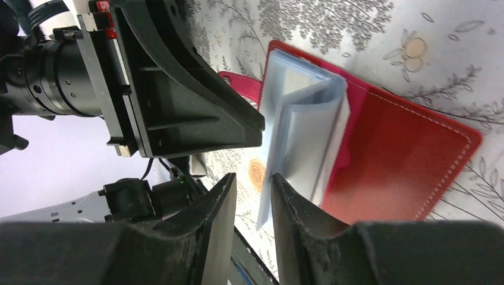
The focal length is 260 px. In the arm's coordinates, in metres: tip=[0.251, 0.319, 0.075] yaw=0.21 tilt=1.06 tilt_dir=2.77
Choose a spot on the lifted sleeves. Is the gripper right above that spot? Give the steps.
Lifted sleeves: at (303, 133)
Spot straight below the gripper: (293, 164)
Gap right in the image ~ 0.007 m
Gap up in the image ~ 0.023 m
Image right, in the arm's axes = (cos(yaw), sin(yaw)) = (cos(0.21), sin(0.21)) = (0.978, 0.208)
Image up, in the arm's axes = (-sin(yaw), cos(yaw)) = (-0.208, 0.978)
Move = gap right * image right + gap up * image up = 0.007 * (0.978, 0.208) + 0.023 * (-0.208, 0.978) = (0.002, 0.024) m
Target = tip + move = (0.251, 0.319) + (0.002, 0.024) = (0.253, 0.343) m
Length of the move = sqrt(0.002**2 + 0.024**2) = 0.024 m
Lined up (within 0.02 m)? 0.024 >= 0.02, so no
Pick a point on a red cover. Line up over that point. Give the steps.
Red cover: at (404, 160)
Spot straight below the gripper: (293, 164)
Gap right in the image ~ 0.048 m
Gap up in the image ~ 0.011 m
Image right, in the arm's axes = (cos(yaw), sin(yaw)) = (cos(0.21), sin(0.21)) = (0.978, 0.208)
Image up, in the arm's axes = (-sin(yaw), cos(yaw)) = (-0.208, 0.978)
Move = gap right * image right + gap up * image up = 0.048 * (0.978, 0.208) + 0.011 * (-0.208, 0.978) = (0.045, 0.021) m
Target = tip + move = (0.251, 0.319) + (0.045, 0.021) = (0.296, 0.340) m
Length of the move = sqrt(0.045**2 + 0.021**2) = 0.050 m
Lined up already (within 0.02 m)? 0.050 >= 0.02, so no
